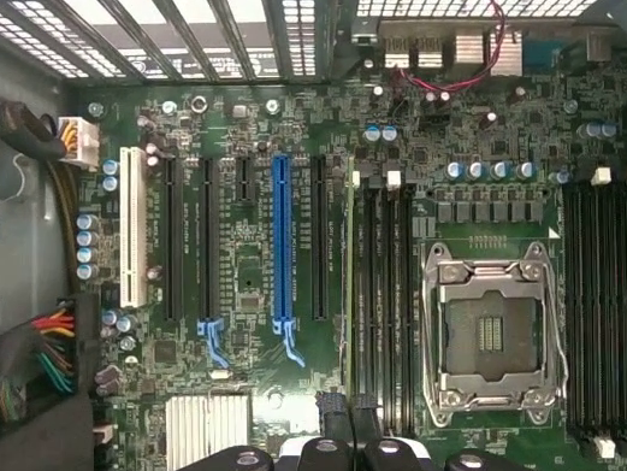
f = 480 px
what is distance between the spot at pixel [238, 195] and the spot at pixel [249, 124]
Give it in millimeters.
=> 43 mm
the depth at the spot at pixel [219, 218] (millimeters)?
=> 268 mm
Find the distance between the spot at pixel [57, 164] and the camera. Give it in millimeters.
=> 253 mm
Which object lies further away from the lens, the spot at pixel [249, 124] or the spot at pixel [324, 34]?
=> The spot at pixel [249, 124]
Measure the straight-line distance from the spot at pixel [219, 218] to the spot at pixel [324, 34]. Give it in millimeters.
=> 116 mm
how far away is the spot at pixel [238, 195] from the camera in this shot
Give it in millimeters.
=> 259 mm
